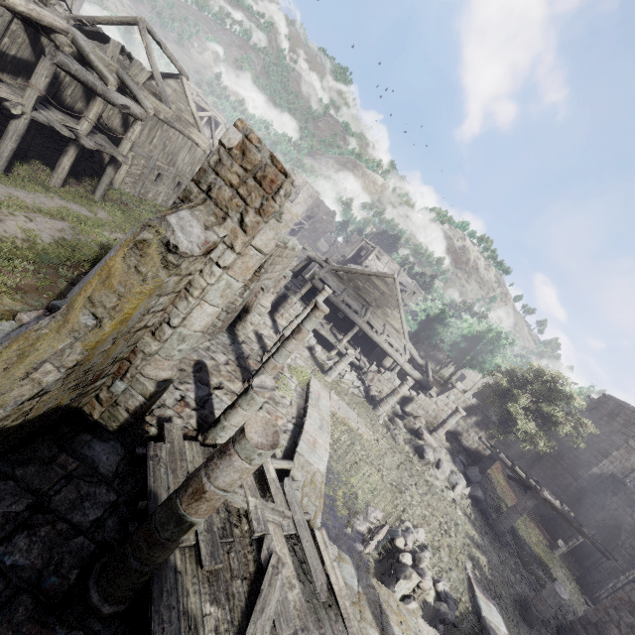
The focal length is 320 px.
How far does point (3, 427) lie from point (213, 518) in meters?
3.62

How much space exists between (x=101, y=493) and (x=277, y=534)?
134 inches

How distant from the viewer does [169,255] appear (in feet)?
14.2

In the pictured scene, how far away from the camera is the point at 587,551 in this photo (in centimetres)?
2208

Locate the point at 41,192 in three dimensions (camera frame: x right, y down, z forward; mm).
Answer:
(-10865, -4896, 12484)

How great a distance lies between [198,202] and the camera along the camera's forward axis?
16.9 feet

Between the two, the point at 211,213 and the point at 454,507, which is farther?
the point at 454,507

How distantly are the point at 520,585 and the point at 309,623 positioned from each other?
1354 cm

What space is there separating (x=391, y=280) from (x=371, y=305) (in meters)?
2.40

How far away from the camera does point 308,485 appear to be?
346 inches

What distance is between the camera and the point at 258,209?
5113 millimetres

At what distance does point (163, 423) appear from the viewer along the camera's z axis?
7.36 m

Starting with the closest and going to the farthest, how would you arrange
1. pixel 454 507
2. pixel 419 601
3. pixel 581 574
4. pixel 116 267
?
pixel 116 267 → pixel 419 601 → pixel 454 507 → pixel 581 574

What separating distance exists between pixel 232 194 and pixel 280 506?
6.60 meters

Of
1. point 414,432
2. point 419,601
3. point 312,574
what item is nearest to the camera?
point 312,574

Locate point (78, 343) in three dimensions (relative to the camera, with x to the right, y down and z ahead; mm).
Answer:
(-3235, 356, 4305)

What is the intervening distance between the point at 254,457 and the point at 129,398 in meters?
3.83

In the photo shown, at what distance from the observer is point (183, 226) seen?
442 centimetres

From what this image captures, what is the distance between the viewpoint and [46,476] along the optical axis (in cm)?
489

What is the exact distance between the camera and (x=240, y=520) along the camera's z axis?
630 centimetres

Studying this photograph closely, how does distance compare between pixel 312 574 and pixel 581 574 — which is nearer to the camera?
pixel 312 574

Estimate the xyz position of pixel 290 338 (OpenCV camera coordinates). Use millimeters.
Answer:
(-913, 714, 10625)

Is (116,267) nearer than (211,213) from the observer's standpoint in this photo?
Yes
